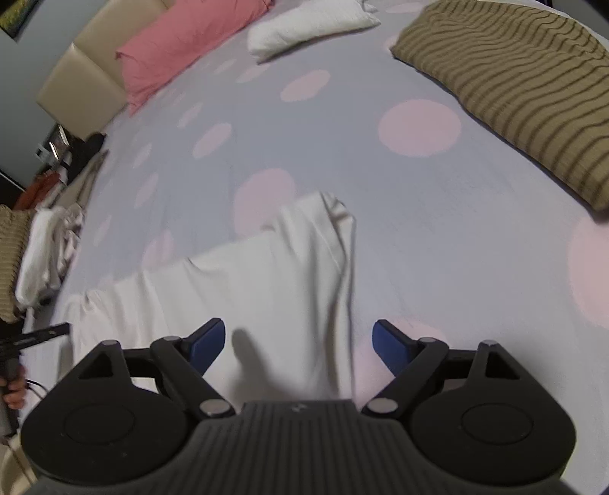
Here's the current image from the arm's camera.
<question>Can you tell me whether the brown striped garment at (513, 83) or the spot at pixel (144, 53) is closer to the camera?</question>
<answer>The brown striped garment at (513, 83) is in front.</answer>
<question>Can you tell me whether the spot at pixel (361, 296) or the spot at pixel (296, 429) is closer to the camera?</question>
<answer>The spot at pixel (296, 429) is in front.</answer>
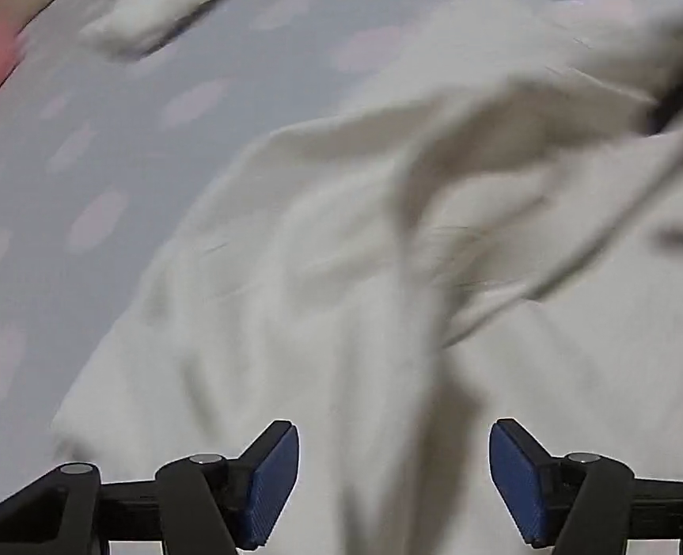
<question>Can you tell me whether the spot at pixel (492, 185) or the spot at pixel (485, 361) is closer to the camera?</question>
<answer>The spot at pixel (485, 361) is in front.</answer>
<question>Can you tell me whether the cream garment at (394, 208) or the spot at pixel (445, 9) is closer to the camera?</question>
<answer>The cream garment at (394, 208) is in front.</answer>
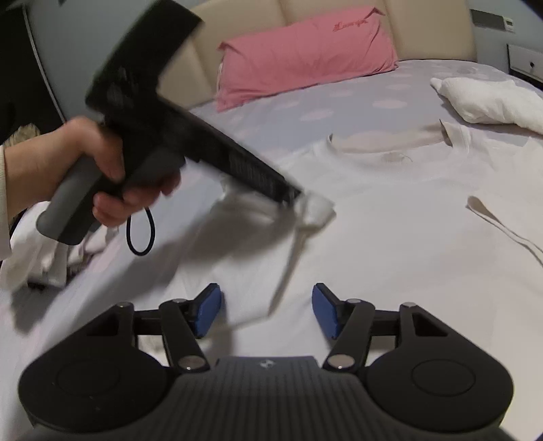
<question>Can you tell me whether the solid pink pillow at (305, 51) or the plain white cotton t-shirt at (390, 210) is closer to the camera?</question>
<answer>The plain white cotton t-shirt is in front.</answer>
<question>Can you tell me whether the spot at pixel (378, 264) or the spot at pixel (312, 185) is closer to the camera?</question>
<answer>The spot at pixel (378, 264) is in front.</answer>
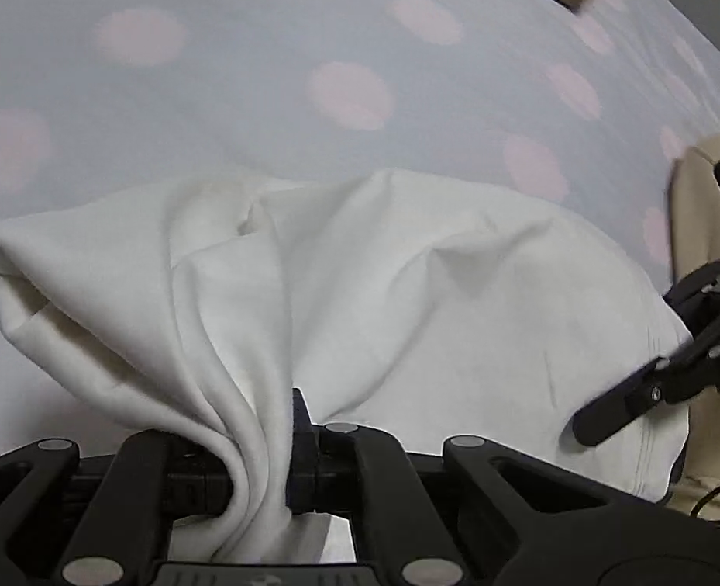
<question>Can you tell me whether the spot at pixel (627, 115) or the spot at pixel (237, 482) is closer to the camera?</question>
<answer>The spot at pixel (237, 482) is in front.</answer>
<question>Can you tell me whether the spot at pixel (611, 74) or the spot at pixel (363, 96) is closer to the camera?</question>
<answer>The spot at pixel (363, 96) is in front.</answer>
